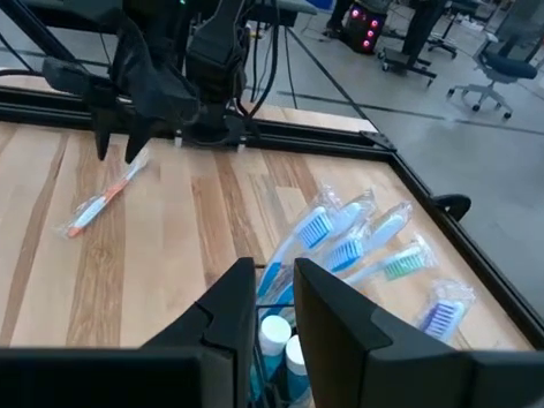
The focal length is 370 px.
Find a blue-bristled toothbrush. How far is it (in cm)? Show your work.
Location: (442, 320)
Opposite edges: (431, 309), (456, 326)
Span in pixels = √((456 − 431)² + (326 − 309)²) = 30 px
Actual span ≈ 1.6 cm
Distance = focal length × actual span / span in pixels = 370 × 1.6 / 30 = 19.7 cm
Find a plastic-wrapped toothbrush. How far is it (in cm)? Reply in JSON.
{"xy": [414, 259], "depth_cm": 26.8}
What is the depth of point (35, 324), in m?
0.333
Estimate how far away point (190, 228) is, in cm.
47.1
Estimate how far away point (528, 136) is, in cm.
389.8
